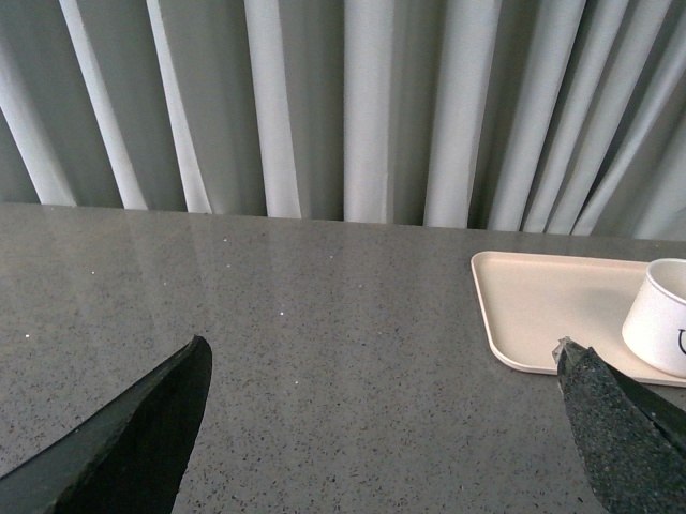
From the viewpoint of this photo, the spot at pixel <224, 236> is 65.3 centimeters away.
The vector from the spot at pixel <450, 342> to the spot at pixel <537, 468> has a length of 14.8 centimeters.
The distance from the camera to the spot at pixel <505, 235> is 66.6 centimeters.
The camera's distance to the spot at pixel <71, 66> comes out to 63.0 centimeters.
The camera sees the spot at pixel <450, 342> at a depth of 45.0 centimeters.
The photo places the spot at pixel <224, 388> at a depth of 39.4 centimeters.
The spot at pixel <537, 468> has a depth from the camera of 32.9 centimeters.
